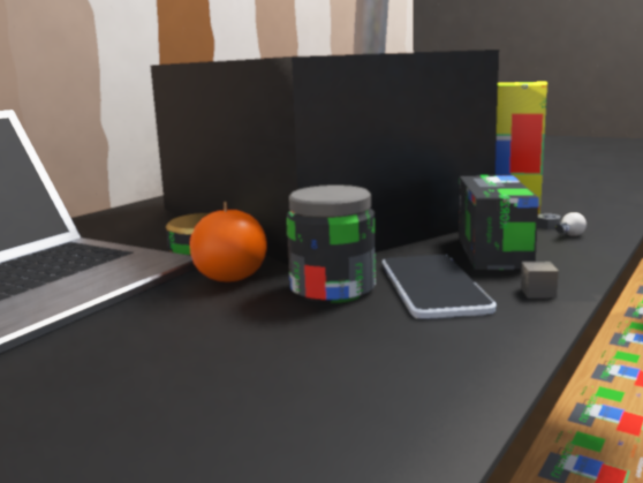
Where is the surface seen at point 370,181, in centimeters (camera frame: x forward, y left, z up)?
(69.0, -5.4, 6.6)

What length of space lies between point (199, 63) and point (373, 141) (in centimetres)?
25.7

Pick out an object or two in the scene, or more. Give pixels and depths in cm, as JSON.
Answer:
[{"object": "bulb", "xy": [572, 225], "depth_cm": 73.7}, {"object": "phone", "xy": [436, 287], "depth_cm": 57.8}, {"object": "block", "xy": [539, 279], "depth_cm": 56.2}]

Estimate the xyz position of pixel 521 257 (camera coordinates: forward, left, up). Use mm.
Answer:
(639, -203, -16)

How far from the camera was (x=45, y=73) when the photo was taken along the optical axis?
35.71 inches

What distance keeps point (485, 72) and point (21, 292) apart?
57.2cm

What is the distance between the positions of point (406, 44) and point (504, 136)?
1.08 m

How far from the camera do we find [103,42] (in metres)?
0.98

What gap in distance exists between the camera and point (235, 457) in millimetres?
355

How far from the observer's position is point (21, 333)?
505mm

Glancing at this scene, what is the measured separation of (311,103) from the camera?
0.63 metres

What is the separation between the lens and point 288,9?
1348 millimetres

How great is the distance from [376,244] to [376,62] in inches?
7.92

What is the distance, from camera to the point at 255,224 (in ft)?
2.05

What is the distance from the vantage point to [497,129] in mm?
825
